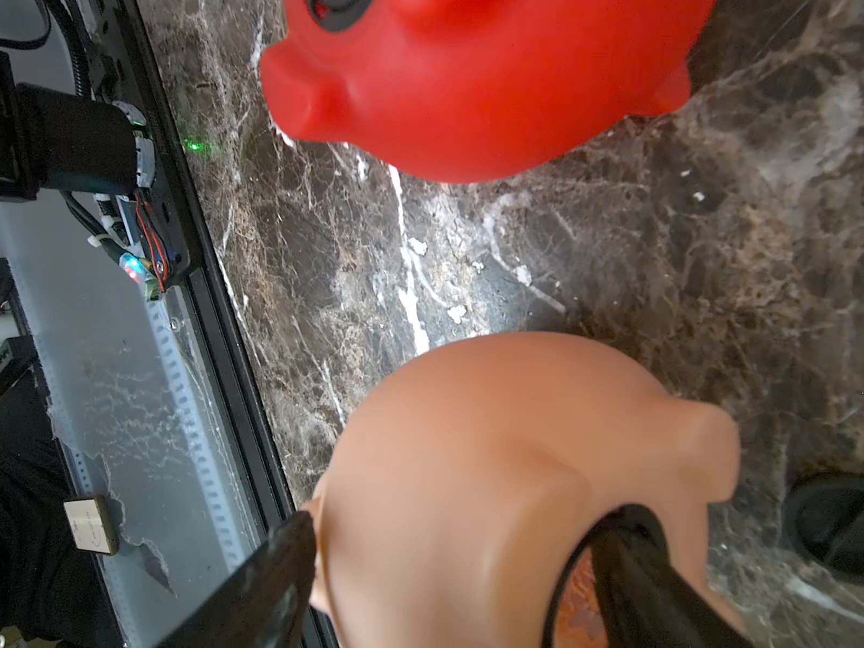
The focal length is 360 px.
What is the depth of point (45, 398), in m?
0.557
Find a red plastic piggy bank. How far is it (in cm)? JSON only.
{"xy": [468, 88], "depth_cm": 7.6}
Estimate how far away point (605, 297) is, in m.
0.151
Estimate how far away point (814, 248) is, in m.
0.118
